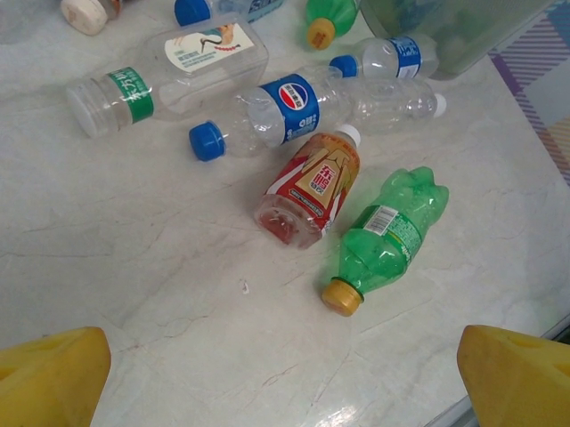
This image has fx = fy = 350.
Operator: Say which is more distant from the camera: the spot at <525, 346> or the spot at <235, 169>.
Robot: The spot at <235, 169>.
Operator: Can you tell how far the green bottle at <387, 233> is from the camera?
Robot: 289 millimetres.
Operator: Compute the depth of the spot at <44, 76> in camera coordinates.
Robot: 279 millimetres.
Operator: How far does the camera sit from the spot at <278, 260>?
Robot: 303 millimetres.
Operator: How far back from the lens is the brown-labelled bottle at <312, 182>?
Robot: 274 millimetres.
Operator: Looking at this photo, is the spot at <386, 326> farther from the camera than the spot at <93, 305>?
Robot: Yes.
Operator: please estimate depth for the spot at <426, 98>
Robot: 383 millimetres.
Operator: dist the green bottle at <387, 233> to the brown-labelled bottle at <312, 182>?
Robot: 78 millimetres.
